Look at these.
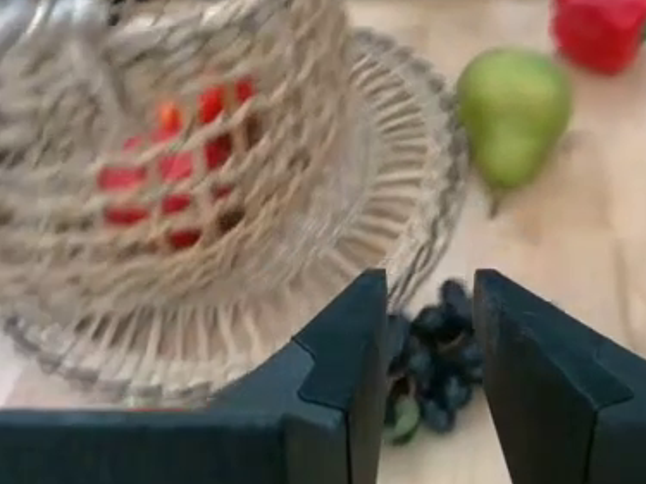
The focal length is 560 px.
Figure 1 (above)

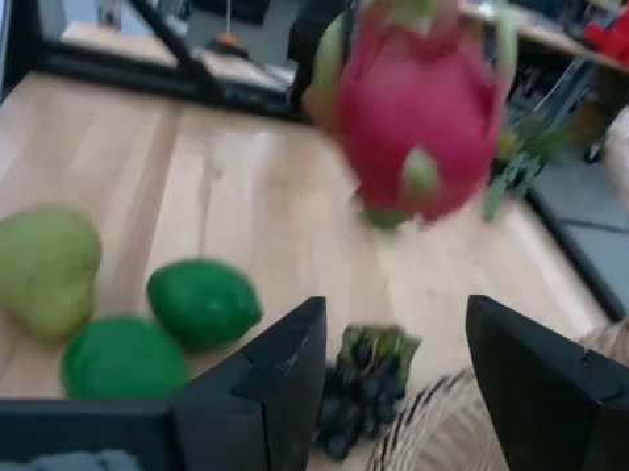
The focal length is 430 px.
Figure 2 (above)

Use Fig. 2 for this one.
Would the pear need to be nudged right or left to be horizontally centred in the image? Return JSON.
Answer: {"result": "right"}
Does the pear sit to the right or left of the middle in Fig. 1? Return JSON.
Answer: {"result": "right"}
